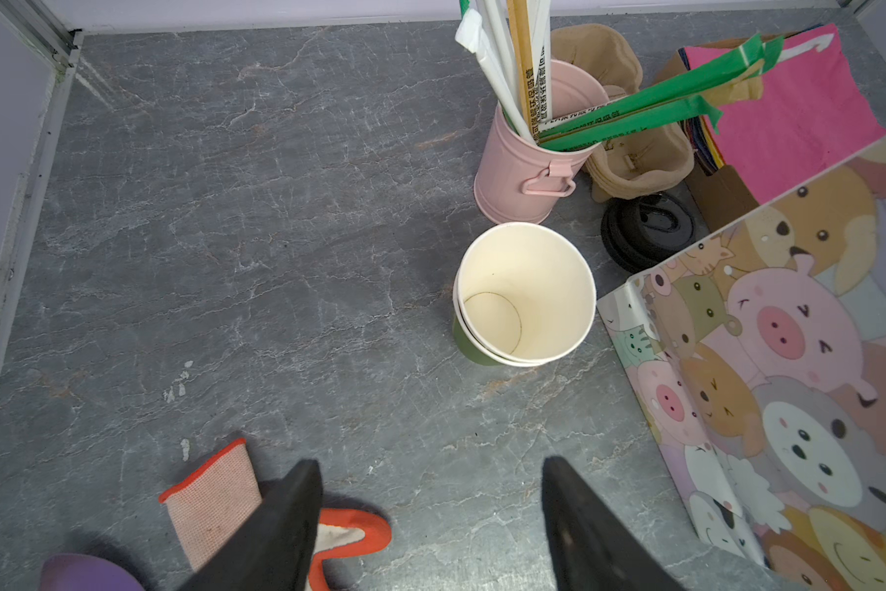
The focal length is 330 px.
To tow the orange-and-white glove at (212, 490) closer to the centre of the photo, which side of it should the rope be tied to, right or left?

Right

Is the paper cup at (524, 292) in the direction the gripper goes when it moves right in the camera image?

Yes

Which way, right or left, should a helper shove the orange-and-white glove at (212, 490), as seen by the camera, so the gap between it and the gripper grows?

Left

